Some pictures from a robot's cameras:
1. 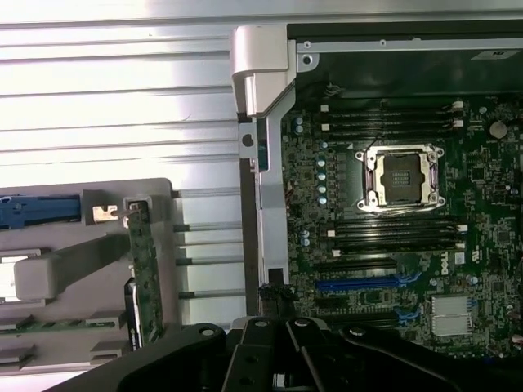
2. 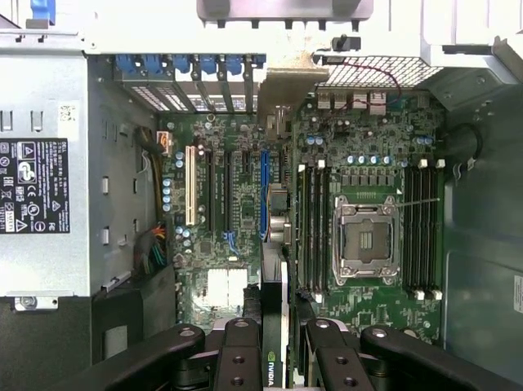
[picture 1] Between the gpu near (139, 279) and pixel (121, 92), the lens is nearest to the gpu near (139, 279).
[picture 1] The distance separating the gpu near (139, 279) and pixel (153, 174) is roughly 127 mm.
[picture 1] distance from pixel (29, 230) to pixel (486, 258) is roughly 525 mm
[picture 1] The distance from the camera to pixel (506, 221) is 368 mm.
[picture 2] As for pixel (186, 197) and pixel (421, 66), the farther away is pixel (186, 197).
